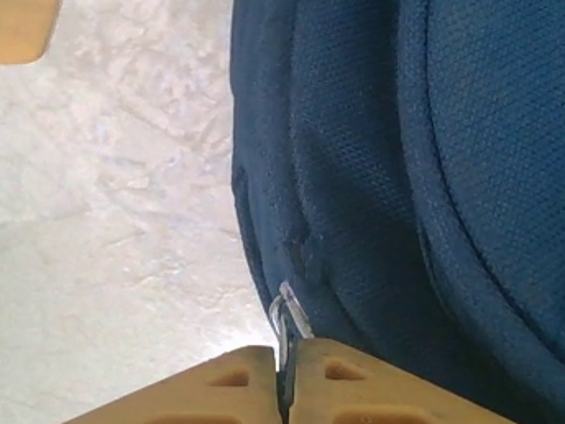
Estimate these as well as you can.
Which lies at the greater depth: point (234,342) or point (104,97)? point (104,97)
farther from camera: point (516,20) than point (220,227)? no
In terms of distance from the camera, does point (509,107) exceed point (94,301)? no
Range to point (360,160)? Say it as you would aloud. twelve centimetres
